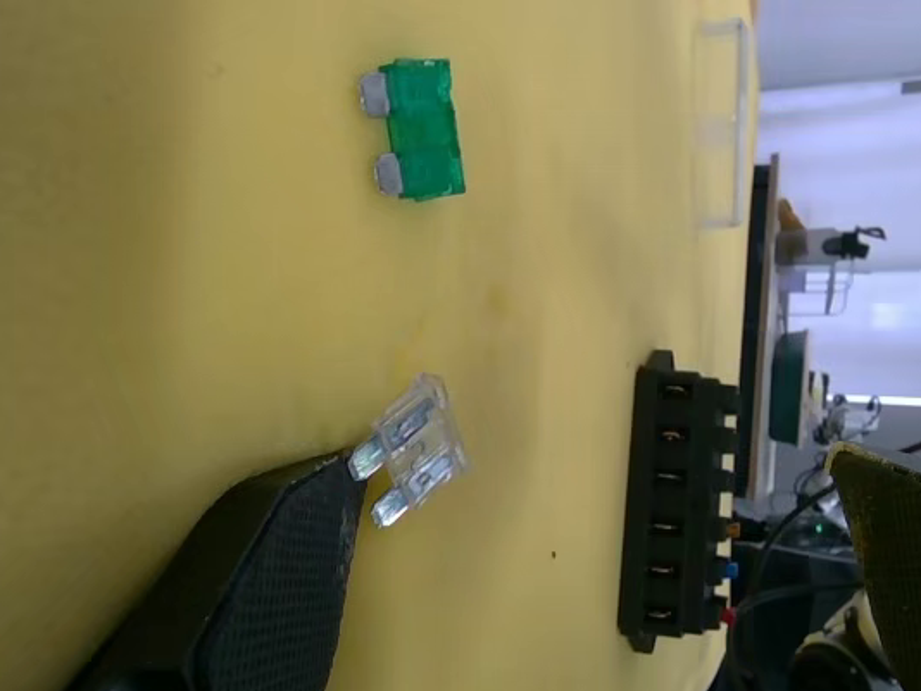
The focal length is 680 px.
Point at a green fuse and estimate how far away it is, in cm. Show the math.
Location: (416, 152)
Edges: (403, 58), (419, 200)
Size in the image = √((419 - 403)² + (200 - 58)²) = 143 px
Physical size ≈ 1.9 cm
Distance = focal length × physical size / size in the image = 680 × 1.9 / 143 = 9.0 cm
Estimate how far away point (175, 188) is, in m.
0.065
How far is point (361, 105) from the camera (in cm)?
9.0
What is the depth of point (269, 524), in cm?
6.7
